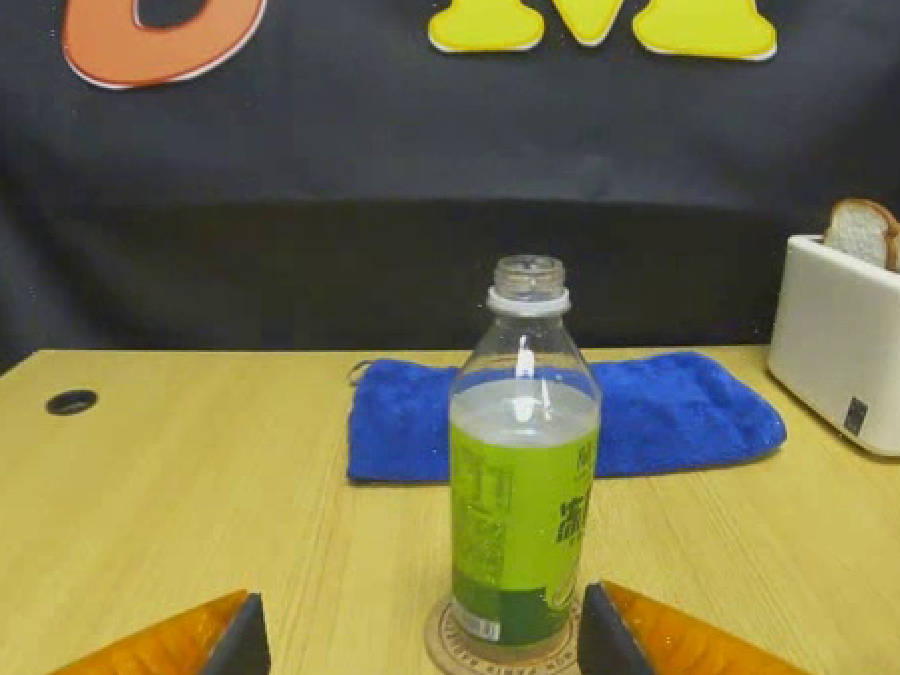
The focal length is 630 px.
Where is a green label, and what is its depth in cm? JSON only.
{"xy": [522, 484], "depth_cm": 21.2}
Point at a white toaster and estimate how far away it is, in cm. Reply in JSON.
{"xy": [875, 355], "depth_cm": 39.6}
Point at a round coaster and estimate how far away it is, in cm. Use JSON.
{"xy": [512, 674], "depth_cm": 24.8}
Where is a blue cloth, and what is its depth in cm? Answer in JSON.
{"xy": [689, 419], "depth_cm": 44.9}
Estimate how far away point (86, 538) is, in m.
0.342
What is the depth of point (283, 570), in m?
0.329
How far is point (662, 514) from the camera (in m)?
0.367
